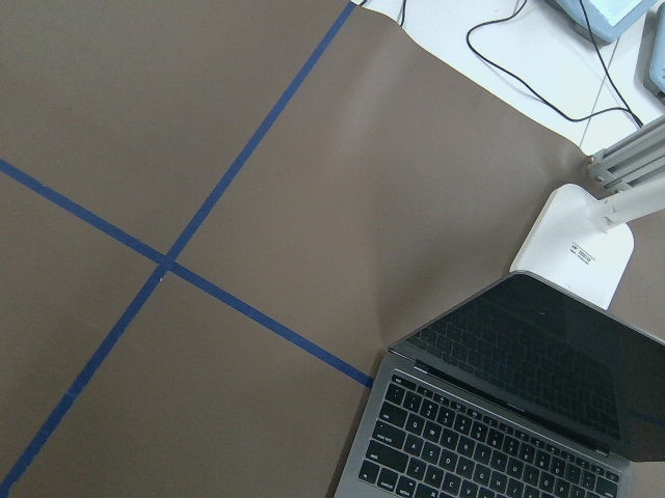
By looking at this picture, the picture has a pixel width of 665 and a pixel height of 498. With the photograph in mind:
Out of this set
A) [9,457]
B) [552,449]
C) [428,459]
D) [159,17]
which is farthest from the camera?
[159,17]

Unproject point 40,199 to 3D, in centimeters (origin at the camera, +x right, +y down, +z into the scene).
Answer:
(-27.3, -4.8, 44.9)

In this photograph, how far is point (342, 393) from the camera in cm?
46.9

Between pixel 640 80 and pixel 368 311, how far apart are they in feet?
2.403

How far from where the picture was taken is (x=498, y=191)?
583mm

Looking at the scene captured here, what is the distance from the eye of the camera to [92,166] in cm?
46.9

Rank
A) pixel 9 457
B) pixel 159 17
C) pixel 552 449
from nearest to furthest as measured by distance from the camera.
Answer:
pixel 9 457
pixel 552 449
pixel 159 17

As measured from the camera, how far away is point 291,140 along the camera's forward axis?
1.742 feet

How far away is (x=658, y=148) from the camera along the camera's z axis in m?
0.543

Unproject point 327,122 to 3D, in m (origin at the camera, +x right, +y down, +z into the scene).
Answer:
(-0.005, -0.146, 0.549)

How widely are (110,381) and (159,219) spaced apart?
15.5 cm

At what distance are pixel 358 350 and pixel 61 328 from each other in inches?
10.78

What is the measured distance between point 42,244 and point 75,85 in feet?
0.554

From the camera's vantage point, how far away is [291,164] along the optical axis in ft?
1.716

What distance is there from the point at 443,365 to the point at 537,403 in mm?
102

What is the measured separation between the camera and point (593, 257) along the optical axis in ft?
1.885

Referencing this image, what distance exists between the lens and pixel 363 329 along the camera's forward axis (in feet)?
1.615

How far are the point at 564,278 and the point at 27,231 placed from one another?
1.841 ft

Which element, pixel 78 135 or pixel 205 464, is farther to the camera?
pixel 78 135

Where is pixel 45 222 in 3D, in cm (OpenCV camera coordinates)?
(-26.5, -2.6, 44.4)

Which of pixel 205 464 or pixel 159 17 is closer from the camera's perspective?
pixel 205 464

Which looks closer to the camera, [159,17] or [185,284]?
[185,284]

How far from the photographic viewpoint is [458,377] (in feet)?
1.601
